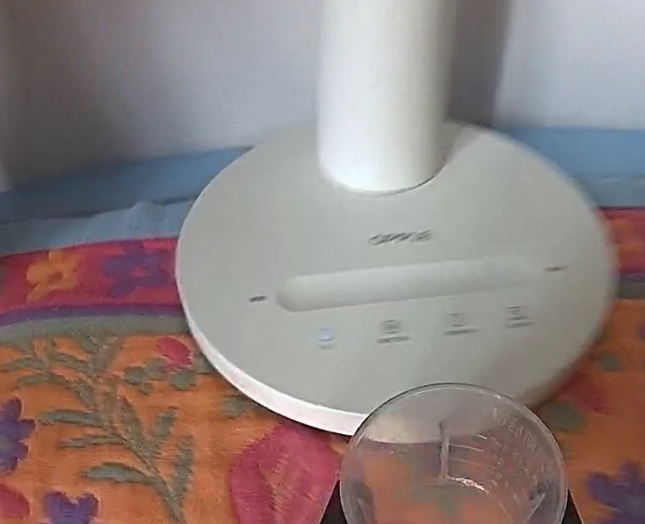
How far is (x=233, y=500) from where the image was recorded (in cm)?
14.5

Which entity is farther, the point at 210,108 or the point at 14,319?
the point at 210,108

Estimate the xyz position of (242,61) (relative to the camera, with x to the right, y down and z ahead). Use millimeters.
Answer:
(-41, -97, 265)

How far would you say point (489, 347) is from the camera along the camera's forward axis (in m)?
0.161

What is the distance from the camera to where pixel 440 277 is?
18.2 cm

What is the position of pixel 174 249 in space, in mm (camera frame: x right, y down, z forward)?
(-57, -6, 218)

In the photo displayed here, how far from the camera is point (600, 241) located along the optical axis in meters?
0.191

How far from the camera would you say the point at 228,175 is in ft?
0.747

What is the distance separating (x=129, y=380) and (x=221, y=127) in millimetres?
154

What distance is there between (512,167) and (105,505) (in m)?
0.193

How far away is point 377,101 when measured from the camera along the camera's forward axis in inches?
7.55

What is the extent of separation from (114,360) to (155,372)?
1.7 cm

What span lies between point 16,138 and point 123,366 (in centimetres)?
17.4

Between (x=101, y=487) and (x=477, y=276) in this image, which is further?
(x=477, y=276)

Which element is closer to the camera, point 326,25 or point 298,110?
point 326,25

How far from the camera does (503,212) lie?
203 millimetres

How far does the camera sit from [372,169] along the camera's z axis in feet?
0.690
